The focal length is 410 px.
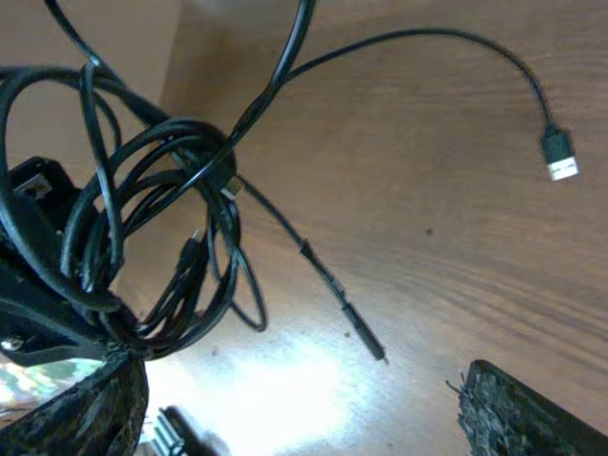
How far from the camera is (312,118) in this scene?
19.68 inches

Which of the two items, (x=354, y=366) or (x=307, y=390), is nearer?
(x=354, y=366)

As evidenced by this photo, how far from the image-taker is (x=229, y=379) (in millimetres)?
553

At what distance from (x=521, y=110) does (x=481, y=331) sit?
173 mm

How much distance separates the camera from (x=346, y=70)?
46.8cm

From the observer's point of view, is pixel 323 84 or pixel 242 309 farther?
pixel 242 309

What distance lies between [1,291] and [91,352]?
3.9 cm

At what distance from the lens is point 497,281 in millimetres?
310

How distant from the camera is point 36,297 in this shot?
0.495 ft

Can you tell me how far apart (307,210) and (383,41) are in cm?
20.2

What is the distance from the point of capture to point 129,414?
8.7cm

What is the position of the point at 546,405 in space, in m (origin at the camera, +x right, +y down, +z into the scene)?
(0.041, 0.030, 0.069)

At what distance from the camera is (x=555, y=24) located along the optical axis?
304 millimetres

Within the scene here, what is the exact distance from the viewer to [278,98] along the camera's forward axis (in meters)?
0.562

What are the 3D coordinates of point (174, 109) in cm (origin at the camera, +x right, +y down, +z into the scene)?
(-26.2, -23.9, 83.1)

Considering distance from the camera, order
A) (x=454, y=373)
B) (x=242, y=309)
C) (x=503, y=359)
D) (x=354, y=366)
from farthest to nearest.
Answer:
(x=242, y=309)
(x=354, y=366)
(x=454, y=373)
(x=503, y=359)

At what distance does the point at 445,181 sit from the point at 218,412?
430 mm

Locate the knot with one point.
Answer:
(207, 160)

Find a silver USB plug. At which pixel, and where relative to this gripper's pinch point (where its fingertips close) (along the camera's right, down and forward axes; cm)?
[560,160], offset (18.1, -8.3, 19.2)
